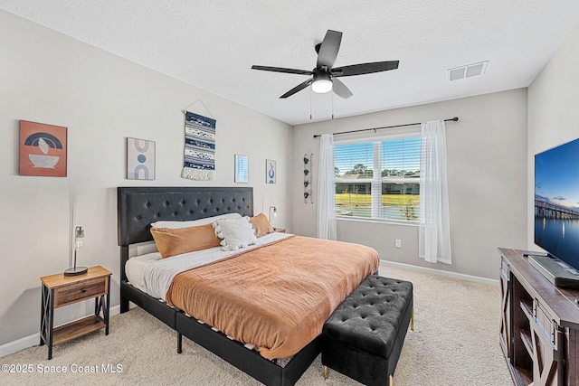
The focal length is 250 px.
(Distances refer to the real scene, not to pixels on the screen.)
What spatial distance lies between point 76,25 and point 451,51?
3504 millimetres

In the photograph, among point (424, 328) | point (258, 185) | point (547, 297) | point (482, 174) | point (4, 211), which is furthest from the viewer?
point (258, 185)

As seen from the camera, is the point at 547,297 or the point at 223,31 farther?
the point at 223,31

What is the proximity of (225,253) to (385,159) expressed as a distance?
323 cm

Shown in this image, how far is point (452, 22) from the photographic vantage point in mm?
2039

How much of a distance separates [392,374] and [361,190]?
3.39 m

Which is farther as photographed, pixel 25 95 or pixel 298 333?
pixel 25 95

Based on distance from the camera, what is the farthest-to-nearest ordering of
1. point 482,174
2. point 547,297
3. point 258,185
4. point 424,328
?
point 258,185
point 482,174
point 424,328
point 547,297

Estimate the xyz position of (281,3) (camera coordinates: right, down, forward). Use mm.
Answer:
(-58, -1424, 1849)

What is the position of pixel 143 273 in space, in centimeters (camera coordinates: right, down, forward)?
(-142, 78, 239)

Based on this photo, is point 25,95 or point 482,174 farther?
point 482,174

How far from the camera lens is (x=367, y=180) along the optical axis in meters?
4.61

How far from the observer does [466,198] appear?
12.0 feet

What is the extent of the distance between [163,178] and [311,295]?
235cm

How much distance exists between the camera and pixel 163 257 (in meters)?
2.57

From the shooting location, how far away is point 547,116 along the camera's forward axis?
2.64 m

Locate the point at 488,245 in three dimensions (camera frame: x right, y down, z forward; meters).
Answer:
(2.85, 0.75, 3.53)

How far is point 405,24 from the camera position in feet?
6.84

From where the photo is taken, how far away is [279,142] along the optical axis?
5.07 metres

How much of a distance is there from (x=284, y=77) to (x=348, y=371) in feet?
9.92

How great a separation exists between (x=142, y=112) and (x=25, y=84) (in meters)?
0.94

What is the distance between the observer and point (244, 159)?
423cm

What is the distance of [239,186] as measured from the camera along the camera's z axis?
416 centimetres
